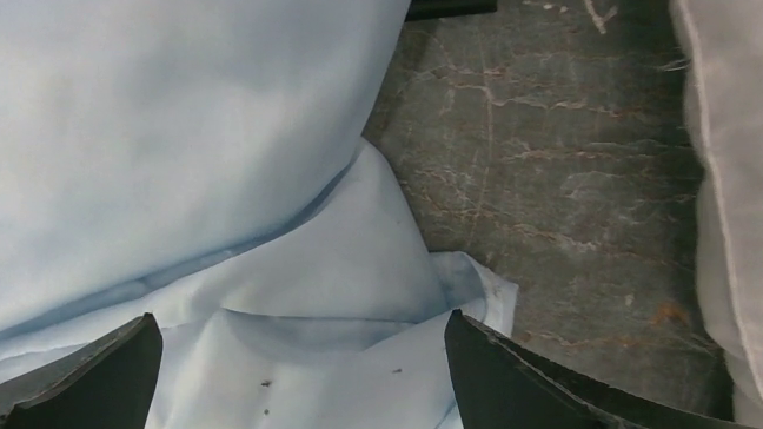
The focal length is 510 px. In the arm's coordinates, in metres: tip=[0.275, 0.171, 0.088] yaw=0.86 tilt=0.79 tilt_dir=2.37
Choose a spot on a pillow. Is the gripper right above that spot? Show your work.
Pillow: pixel (741, 22)
Spot straight below the gripper: (297, 305)
Offset right in the image ≈ 0.129 m
Offset up in the image ≈ 0.088 m
Image right, in the arm's axes = (cos(yaw), sin(yaw)) = (cos(0.86), sin(0.86)) = (0.652, 0.758)
Image up, in the arm's axes = (-sin(yaw), cos(yaw)) = (-0.758, 0.652)
Move = offset right × image right + offset up × image up = 0.129 × (0.652, 0.758) + 0.088 × (-0.758, 0.652) = (0.017, 0.155) m
Target = tip + move = (0.275, 0.171) + (0.017, 0.155) = (0.292, 0.326) m
Length of the move = √(0.017² + 0.155²) = 0.156 m
Lined up (within 0.02 m)? 0.156 ≥ 0.02, so no
